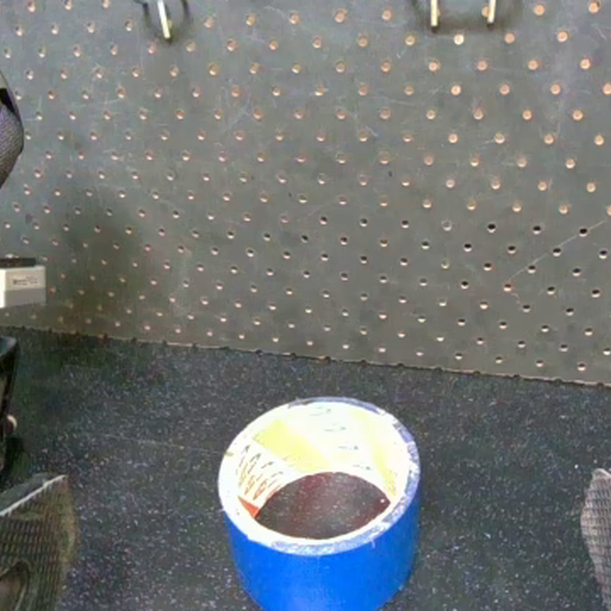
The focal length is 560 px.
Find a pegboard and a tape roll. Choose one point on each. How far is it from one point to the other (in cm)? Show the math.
Pegboard: at (542, 196), depth: about 31.5 cm
Tape roll: at (319, 467), depth: about 30.3 cm
Difference across the image: about 19.7 cm
Depth difference = 31.5 - 30.3 = 1.2 cm
Distance = sqrt(difference across the image^2 + depth difference^2) = sqrt(19.7^2 + 1.2^2) = 19.7 cm
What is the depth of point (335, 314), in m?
0.382
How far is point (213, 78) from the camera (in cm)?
33.1
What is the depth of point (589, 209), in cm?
31.2
